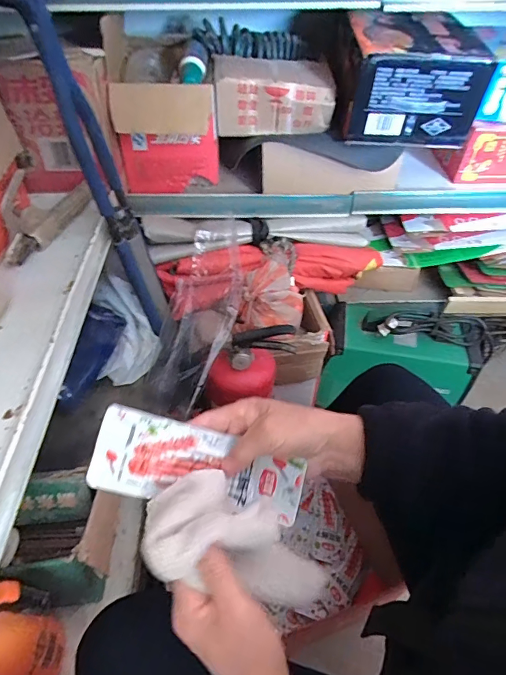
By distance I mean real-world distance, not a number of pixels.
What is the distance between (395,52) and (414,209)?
0.354 m

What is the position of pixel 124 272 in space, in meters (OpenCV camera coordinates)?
(-0.265, -0.134, 0.864)

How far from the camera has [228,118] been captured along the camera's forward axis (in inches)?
33.92

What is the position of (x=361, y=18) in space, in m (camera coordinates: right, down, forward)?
(0.202, -0.594, 0.783)

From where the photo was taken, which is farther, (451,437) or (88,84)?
(88,84)

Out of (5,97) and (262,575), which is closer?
(262,575)

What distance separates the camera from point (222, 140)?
2.936 ft

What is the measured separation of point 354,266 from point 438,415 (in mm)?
664

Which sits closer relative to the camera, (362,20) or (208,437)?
(208,437)

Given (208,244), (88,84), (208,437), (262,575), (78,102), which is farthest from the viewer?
(208,244)

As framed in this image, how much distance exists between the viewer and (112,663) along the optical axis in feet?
1.403

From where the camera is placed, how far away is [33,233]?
693mm

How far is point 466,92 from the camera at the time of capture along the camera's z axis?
30.75 inches

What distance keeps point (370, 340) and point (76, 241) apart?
651mm

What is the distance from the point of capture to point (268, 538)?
0.949 feet

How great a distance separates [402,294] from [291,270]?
0.426 metres

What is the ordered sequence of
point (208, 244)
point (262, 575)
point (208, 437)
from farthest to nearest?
1. point (208, 244)
2. point (208, 437)
3. point (262, 575)

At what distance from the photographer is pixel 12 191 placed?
2.343 feet

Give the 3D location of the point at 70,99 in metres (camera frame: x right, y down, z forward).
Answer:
(-0.276, -0.361, 0.637)

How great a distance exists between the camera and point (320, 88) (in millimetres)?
832

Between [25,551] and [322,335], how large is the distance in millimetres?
641

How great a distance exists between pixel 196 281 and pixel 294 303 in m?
0.217

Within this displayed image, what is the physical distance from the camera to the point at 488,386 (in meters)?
1.221
